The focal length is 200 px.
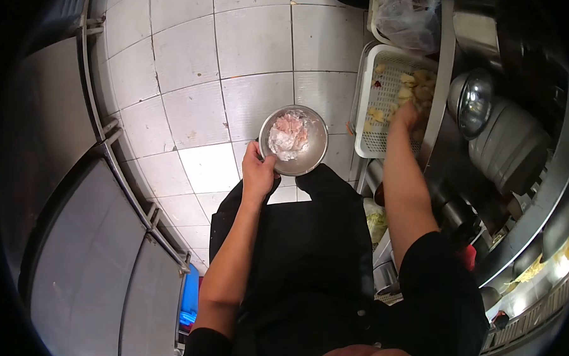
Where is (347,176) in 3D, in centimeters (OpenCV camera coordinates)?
(36.9, -1.1, 110.5)

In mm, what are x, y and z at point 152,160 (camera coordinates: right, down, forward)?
(-764, -104, 926)

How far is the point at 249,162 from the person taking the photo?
1.299 feet

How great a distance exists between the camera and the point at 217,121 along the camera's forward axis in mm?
833

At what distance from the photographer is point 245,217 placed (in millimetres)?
377

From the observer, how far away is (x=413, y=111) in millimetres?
450

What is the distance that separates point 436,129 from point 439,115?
0.036 meters

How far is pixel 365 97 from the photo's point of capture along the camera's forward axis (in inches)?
17.67

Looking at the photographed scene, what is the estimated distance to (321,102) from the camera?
0.811 metres

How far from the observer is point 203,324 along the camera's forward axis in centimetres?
25.5

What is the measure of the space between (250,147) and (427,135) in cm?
41.1

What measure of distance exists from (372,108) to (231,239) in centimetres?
59.0

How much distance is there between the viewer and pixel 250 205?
1.246 ft

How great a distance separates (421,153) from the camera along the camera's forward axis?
390mm

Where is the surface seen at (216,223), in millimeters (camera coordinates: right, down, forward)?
(-181, 119, 483)

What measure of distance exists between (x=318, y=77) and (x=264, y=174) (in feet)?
1.920

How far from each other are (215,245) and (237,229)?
142mm

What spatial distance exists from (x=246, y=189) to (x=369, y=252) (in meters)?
0.377
